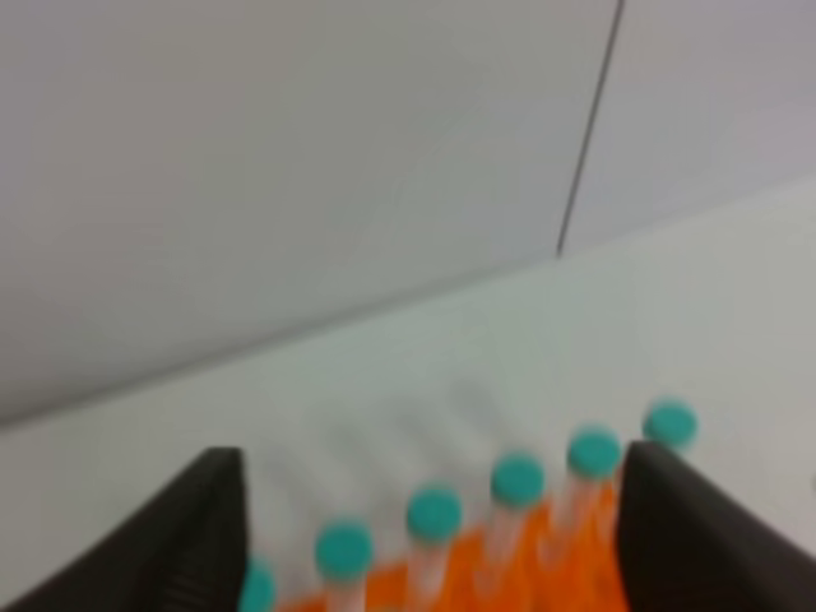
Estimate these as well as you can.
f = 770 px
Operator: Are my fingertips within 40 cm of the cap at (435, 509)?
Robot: Yes.
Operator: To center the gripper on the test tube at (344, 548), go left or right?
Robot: Left.
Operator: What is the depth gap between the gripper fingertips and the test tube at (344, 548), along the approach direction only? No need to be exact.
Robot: Approximately 12 cm.
